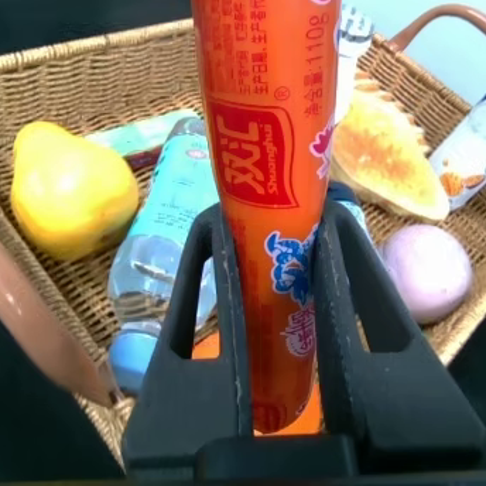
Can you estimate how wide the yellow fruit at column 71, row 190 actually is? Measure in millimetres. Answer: Best guess: 66 mm.
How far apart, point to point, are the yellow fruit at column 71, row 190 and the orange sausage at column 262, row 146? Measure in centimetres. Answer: Best guess: 16.3 cm.
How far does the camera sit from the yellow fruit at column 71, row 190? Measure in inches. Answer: Estimated at 9.0 in.
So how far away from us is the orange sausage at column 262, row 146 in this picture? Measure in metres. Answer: About 0.092 m from the camera.
